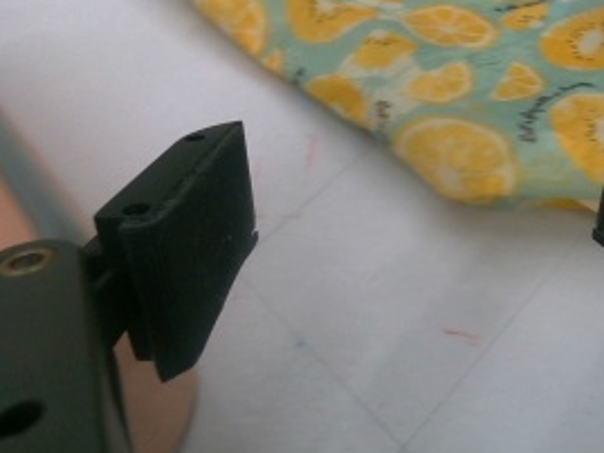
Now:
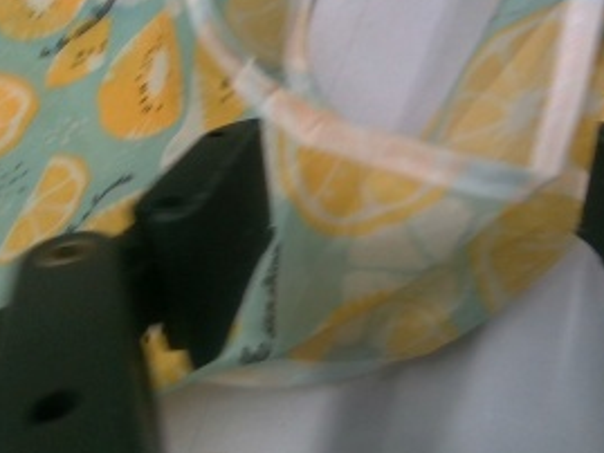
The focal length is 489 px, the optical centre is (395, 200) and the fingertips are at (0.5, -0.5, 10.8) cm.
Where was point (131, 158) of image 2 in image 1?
[575, 77]
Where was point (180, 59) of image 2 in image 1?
out of view
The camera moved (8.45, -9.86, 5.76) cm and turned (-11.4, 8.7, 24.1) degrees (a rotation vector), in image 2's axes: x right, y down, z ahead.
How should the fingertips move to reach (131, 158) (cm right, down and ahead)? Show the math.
Match in image 1: (575, 77)
Lens distortion: small
With the camera's turn undone = (575, 77) rotated by (11.4, -8.7, -24.1) degrees = (419, -77)
Parallax in x = 419 - 131 = 288 px
Pixels from centre = 419 - 395 = 24 px
Depth = (focal length * move right - pixels from centre * move ahead) / parallax = (489 * 8.45 - 24 * 5.76) / 288 = (4132.05 - 138.24) / 288 = 3993.81 / 288 = 13.9 cm
Right of the camera = (x - centre x) * depth / focal length = (131 - 395) * 13.9 / 489 = -7.5 cm
Down from the camera = (y - centre y) * depth / focal length = (158 - 200) * 13.9 / 489 = -1.2 cm
From the fingertips = (right, down, depth) - fingertips = (-7.5, -1.2, 13.9) - (0.5, -0.5, 10.8) = (-8.0, -0.7, 3.1) cm
Between the fingers? no
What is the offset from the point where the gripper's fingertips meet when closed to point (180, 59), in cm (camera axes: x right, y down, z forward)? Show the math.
Match in image 1: out of view, so can't triangulate
Depth: about 13.9 cm
Right of the camera = (x - centre x) * depth / focal length = (180 - 395) * 13.9 / 489 = -6.1 cm
Down from the camera = (y - centre y) * depth / focal length = (59 - 200) * 13.9 / 489 = -4.0 cm
From the fingertips = (right, down, depth) - fingertips = (-6.1, -4.0, 13.9) - (0.5, -0.5, 10.8) = (-6.6, -3.5, 3.1) cm
Between the fingers? no
